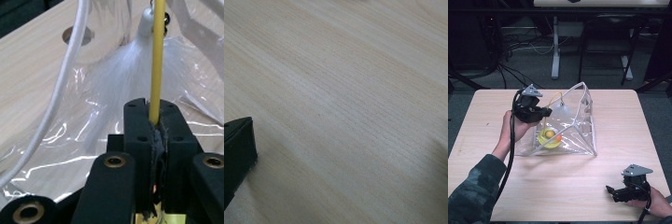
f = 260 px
[request] Checking: how far is pixel (x=32, y=50) from pixel (x=92, y=92) in millimeters?
[reply] 133
[request] how far away is pixel (x=99, y=55) from the camera in this shot
[millimeters]
[reply] 373
[request] Pixel (x=92, y=92) is less than 760 mm from camera, true? (Y/N)
[reply] Y
[request] depth from camera for pixel (x=89, y=112)
[millimeters]
[reply] 341
